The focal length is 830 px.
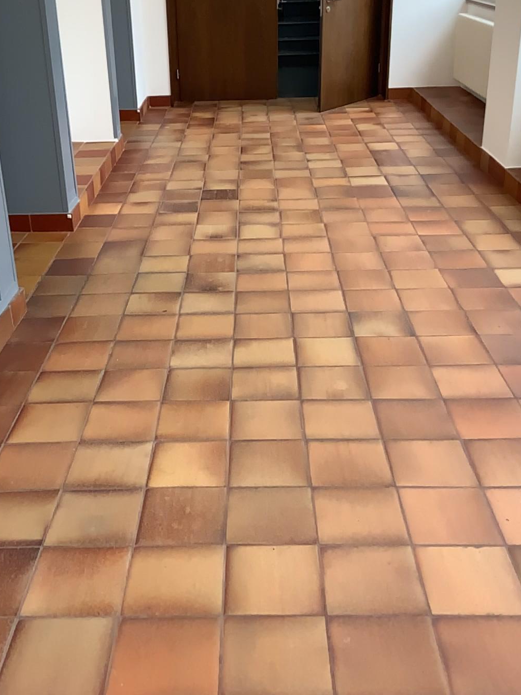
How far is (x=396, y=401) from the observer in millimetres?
2946

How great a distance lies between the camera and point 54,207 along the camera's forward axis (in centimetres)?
466

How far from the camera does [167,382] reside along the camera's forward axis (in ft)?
10.1

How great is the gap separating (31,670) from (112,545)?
0.44 m

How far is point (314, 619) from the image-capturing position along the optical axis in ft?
6.64

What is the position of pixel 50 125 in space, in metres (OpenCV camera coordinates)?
(-1.17, -1.23, 4.49)

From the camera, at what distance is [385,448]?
2682mm

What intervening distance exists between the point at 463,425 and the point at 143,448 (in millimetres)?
1057

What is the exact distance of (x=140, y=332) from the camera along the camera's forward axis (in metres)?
3.48

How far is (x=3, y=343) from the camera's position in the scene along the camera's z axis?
11.1ft

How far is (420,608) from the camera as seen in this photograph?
2.06 metres

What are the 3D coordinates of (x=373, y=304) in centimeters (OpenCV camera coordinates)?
(50, -19, 370)

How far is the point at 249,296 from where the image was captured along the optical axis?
12.5ft

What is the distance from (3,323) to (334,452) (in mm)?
1612

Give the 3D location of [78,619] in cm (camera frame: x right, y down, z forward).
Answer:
(-44, 66, 203)

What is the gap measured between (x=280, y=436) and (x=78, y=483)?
0.67m
